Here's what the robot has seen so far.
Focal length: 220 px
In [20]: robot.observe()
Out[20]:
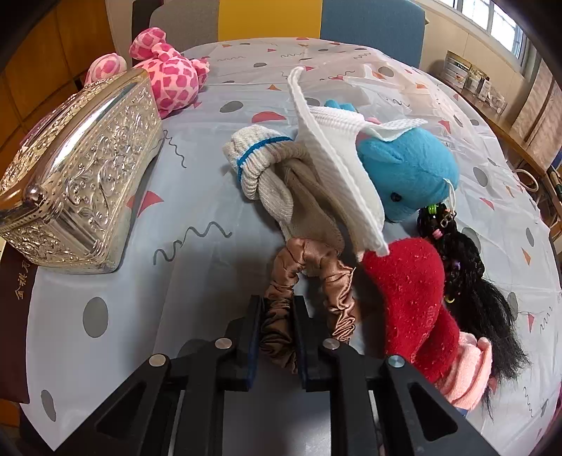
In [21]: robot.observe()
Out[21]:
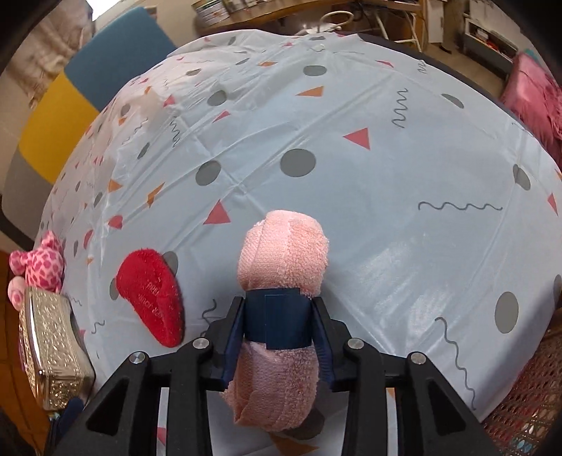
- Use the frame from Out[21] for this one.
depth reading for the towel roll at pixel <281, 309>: 9.7cm.
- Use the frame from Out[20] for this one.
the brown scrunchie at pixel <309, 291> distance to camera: 11.8cm.
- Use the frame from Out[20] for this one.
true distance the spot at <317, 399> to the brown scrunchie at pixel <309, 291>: 6.0cm.
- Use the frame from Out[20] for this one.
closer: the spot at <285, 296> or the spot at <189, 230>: The spot at <285, 296>.
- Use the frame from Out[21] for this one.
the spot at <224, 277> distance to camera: 16.4cm.
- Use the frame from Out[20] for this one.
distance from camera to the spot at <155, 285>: 11.5cm.
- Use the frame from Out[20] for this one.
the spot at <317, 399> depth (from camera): 8.9cm.
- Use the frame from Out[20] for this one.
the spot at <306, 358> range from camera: 6.9cm.
